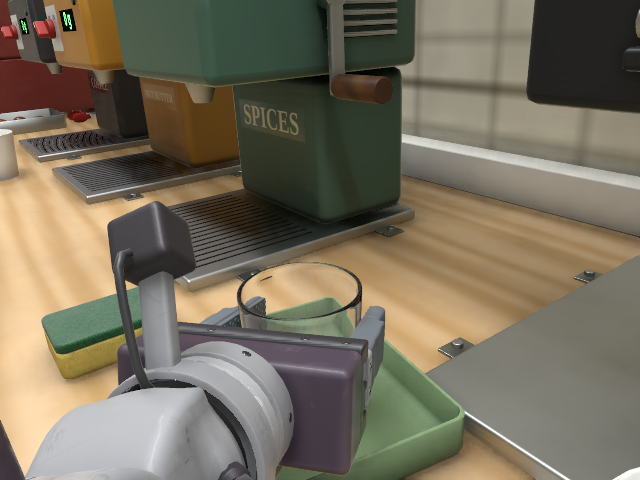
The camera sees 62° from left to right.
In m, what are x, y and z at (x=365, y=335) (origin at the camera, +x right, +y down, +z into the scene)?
(0.026, 0.055, 0.307)

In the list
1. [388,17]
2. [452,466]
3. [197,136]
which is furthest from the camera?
[197,136]

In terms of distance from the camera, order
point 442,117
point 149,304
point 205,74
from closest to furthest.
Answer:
point 149,304 → point 205,74 → point 442,117

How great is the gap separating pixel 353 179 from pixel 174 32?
0.871ft

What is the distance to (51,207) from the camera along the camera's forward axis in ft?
2.817

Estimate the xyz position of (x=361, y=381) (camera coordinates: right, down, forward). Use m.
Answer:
(0.019, 0.066, 0.251)

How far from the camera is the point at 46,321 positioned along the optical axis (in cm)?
45.1

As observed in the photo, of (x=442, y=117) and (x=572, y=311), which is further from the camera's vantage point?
(x=442, y=117)

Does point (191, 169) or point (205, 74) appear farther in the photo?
point (191, 169)

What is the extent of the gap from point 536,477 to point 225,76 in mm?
417

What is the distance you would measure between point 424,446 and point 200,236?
1.401 feet

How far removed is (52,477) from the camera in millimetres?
129

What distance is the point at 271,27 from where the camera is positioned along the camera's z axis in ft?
1.728

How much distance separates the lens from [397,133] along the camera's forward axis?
2.275 feet

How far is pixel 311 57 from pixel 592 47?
32.5 centimetres

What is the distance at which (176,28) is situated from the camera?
0.530 metres

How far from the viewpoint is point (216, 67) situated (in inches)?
19.90

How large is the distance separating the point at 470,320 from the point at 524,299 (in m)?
0.069

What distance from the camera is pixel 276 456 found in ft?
0.647

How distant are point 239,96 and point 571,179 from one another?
0.455m

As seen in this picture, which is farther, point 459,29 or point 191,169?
point 191,169

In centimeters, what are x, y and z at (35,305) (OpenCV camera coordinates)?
(-29.0, 6.7, 54.8)

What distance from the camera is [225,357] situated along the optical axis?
21.7cm
